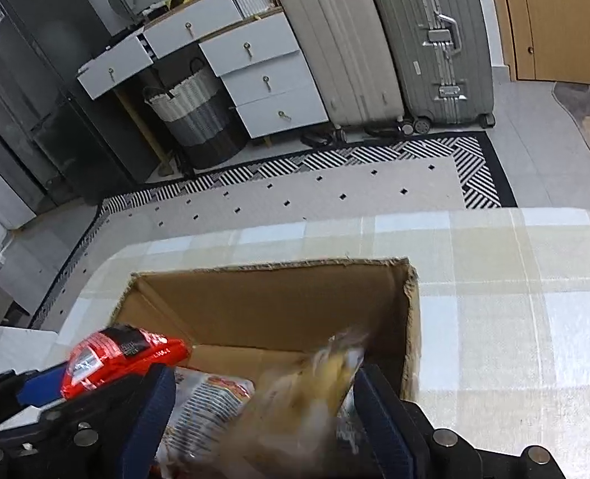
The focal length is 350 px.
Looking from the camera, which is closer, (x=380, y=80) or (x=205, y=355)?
(x=205, y=355)

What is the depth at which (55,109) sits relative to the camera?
133.6 cm

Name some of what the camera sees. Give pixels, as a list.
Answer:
- blurred yellowish packet (303, 413)

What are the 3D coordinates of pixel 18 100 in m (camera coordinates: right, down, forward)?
(-1.440, -0.828, 1.299)

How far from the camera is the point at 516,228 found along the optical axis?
25.6 centimetres

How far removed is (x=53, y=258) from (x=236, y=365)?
197.9cm

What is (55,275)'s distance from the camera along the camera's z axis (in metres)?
1.506

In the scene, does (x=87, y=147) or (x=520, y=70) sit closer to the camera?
(x=520, y=70)

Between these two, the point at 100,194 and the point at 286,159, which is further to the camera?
the point at 100,194

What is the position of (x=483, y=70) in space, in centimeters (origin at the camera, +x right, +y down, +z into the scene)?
(65.3, -59.6, 95.2)

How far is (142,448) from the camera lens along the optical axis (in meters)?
0.068

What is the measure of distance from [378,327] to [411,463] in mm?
128

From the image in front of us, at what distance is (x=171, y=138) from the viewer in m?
1.590

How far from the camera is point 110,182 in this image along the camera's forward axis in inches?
65.88

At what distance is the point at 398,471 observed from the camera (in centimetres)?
6.7

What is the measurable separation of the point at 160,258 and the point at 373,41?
1009 mm

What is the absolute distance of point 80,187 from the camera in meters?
1.762

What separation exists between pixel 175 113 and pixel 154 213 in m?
0.456
